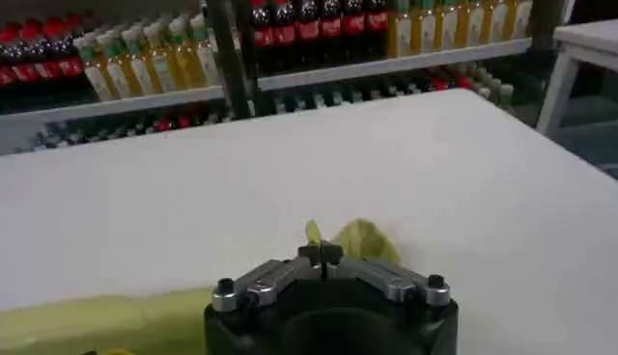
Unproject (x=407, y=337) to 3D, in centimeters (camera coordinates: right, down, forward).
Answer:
(3.4, 5.5, 11.4)

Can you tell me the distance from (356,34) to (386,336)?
1.02 metres

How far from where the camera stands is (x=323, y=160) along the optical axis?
0.44m

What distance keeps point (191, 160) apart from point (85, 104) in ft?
2.67

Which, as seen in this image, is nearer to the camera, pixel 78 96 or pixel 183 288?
pixel 183 288

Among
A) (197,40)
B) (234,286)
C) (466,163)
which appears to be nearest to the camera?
(234,286)

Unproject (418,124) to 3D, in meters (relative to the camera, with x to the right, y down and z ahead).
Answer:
(0.162, -0.090, 0.491)

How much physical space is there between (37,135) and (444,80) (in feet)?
5.29

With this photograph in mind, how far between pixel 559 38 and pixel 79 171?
1.16 meters

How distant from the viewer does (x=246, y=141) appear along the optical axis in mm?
513

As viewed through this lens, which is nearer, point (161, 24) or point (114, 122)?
point (161, 24)

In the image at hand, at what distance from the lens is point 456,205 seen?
0.33 metres

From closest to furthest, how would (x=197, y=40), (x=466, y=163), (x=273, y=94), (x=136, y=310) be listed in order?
(x=136, y=310) → (x=466, y=163) → (x=197, y=40) → (x=273, y=94)

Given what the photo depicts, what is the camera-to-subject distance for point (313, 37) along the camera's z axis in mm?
987

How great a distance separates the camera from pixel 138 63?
99.5cm

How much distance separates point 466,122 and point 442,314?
422 millimetres

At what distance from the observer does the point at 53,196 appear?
17.39 inches

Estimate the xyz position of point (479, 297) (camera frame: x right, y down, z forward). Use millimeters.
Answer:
(126, 86, 241)

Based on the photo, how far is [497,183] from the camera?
0.35 m

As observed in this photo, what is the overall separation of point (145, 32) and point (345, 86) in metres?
0.70

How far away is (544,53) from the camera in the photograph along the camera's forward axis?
3.235 ft

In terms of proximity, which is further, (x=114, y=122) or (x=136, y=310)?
(x=114, y=122)

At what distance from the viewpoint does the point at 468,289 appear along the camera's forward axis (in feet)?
0.81
